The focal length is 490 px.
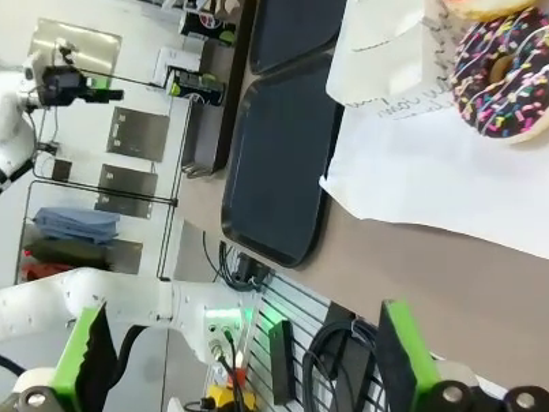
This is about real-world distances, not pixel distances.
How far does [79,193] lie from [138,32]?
1.529 m

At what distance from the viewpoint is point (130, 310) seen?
1010 millimetres

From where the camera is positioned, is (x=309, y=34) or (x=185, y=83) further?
(x=185, y=83)

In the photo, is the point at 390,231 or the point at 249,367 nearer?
the point at 390,231

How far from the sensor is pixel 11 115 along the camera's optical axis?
933 millimetres

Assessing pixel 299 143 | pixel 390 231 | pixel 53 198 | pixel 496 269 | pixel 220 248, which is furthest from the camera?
pixel 53 198

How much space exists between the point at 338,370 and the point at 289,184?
293 mm

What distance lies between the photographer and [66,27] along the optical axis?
12.239ft

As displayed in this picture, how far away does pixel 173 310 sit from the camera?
3.501 feet

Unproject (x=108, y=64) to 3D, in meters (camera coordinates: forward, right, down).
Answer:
(3.922, -1.410, -1.199)

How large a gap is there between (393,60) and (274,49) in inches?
15.73

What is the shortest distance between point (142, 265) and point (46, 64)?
3774 mm

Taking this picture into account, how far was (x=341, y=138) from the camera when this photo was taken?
0.471m

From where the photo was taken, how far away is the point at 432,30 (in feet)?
1.097

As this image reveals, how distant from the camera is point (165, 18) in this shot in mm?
4035

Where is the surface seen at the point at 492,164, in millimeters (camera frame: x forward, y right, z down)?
(317, 150, -27)

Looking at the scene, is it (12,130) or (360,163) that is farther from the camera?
(12,130)

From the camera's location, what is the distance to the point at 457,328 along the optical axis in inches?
13.66

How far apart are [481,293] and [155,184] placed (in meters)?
4.296

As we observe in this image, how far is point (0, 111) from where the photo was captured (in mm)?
915

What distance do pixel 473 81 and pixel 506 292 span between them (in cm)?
14.2

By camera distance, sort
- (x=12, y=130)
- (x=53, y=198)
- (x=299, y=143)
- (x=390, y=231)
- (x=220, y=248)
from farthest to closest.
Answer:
(x=53, y=198)
(x=220, y=248)
(x=12, y=130)
(x=299, y=143)
(x=390, y=231)

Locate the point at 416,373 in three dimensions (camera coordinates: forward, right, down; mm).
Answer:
(99, 31, 36)
